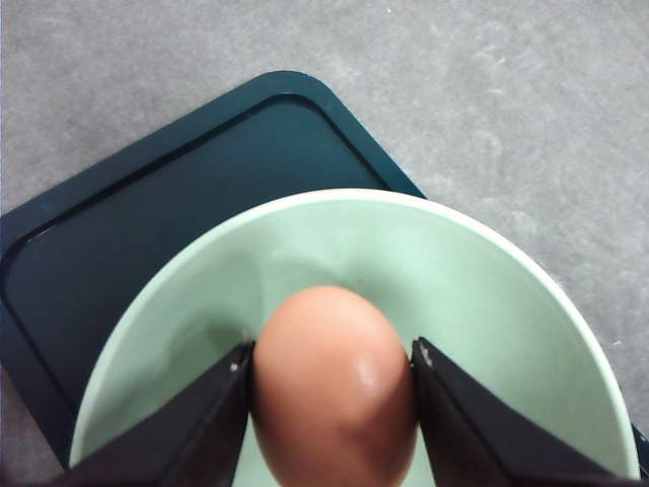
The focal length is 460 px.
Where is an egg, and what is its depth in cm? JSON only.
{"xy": [335, 411], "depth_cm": 9.6}
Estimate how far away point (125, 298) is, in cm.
17.6
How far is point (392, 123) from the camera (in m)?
0.22
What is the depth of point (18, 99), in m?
0.20
